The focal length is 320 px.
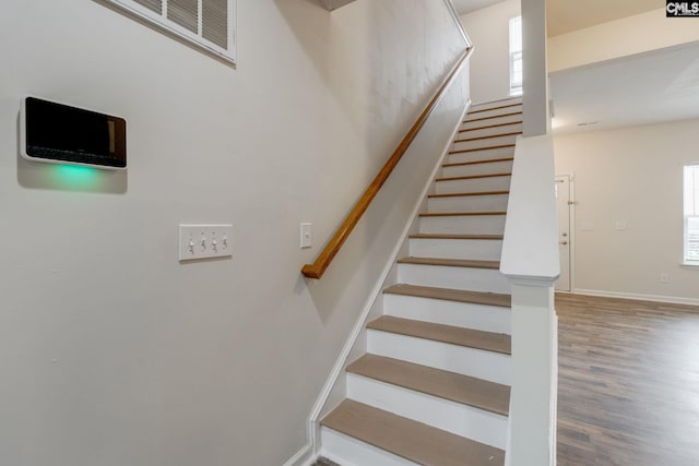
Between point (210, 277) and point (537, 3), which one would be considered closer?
point (210, 277)

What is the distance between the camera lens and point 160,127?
987 millimetres

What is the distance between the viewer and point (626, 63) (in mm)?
3066

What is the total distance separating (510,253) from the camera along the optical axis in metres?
1.16

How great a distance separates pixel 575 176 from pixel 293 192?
5.79 m

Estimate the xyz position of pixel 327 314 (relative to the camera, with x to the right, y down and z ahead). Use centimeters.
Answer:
(-12, 44, 172)

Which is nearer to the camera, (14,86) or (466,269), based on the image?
(14,86)

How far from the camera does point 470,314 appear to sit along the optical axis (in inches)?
76.4

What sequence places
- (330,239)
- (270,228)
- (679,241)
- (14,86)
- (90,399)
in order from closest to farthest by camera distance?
(14,86) < (90,399) < (270,228) < (330,239) < (679,241)

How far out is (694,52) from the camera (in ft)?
9.34

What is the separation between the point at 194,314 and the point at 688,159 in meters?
6.75

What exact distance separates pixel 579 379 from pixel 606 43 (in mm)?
2995

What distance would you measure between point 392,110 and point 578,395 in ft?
8.15

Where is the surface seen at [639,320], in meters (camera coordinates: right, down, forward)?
(3.61, 1.09, 4.03)

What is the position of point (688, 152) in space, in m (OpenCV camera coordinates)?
(5.00, -1.19, 4.76)

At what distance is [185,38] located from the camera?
104cm

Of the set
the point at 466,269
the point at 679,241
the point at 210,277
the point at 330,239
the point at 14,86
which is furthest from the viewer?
the point at 679,241

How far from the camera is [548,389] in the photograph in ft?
3.55

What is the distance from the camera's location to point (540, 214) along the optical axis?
125 centimetres

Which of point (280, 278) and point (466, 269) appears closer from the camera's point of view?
point (280, 278)

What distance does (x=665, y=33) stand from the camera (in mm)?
2734

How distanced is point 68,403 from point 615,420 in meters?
2.80

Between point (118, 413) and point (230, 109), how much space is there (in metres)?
1.03
